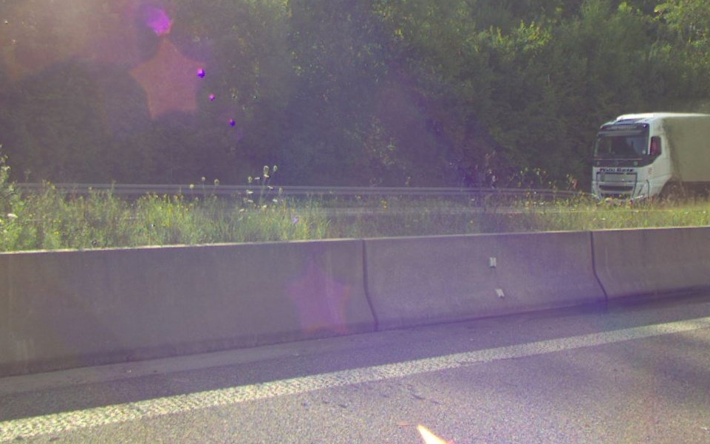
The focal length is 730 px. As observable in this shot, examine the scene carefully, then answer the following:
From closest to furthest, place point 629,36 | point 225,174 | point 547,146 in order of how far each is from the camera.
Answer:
1. point 225,174
2. point 547,146
3. point 629,36

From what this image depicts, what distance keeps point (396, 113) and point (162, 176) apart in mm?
11969

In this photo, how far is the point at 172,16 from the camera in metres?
27.2

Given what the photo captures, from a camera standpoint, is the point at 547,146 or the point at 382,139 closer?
the point at 382,139

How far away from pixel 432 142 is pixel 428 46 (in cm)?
590

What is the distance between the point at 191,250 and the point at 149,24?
2370 centimetres

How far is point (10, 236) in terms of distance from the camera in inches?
227

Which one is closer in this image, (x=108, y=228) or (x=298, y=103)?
(x=108, y=228)

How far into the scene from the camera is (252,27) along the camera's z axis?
3005 centimetres

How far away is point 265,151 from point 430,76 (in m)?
8.16

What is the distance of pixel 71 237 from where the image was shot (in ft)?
18.8

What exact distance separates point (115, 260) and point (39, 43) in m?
24.5

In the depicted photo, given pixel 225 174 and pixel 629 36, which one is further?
pixel 629 36

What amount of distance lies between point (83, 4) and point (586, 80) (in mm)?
30702

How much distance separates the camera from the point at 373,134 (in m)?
36.0

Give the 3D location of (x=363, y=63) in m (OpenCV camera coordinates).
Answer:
(0.33, -6.91, 32.94)

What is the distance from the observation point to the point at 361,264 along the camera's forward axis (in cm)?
719

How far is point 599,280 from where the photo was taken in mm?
9303

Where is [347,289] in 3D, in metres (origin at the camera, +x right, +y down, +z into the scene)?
(-0.09, 0.62, 7.09)

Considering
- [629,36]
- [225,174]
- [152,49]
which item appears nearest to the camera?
[152,49]

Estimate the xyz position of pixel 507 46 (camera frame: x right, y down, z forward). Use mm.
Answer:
(9123, -10284, 45155)

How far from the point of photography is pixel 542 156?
1662 inches

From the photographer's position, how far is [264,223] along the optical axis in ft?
22.8
